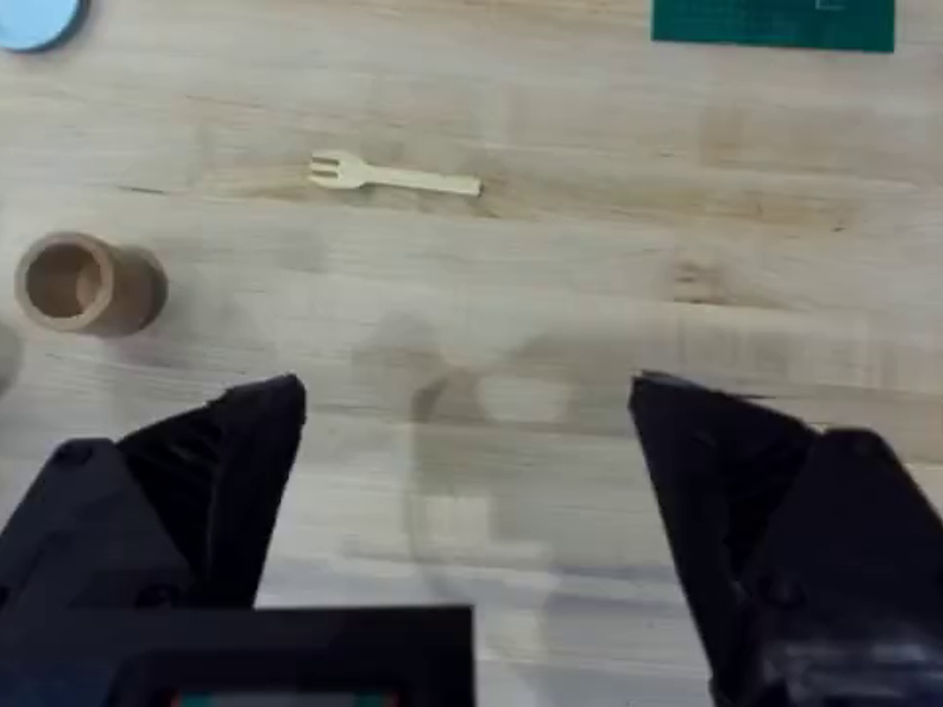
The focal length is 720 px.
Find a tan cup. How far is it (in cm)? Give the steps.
Location: (89, 281)
Edge pixels: (83, 332), (95, 238)
Size in pixels = sqrt((95 - 83)^2 + (332 - 238)^2) = 95 px
True size: about 5.4 cm
Depth = focal length * true size / size in pixels = 720 * 5.4 / 95 = 40.9 cm
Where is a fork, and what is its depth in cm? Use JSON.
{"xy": [342, 169], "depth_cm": 47.1}
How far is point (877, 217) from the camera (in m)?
0.480
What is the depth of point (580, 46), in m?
0.485
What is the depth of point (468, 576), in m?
0.463
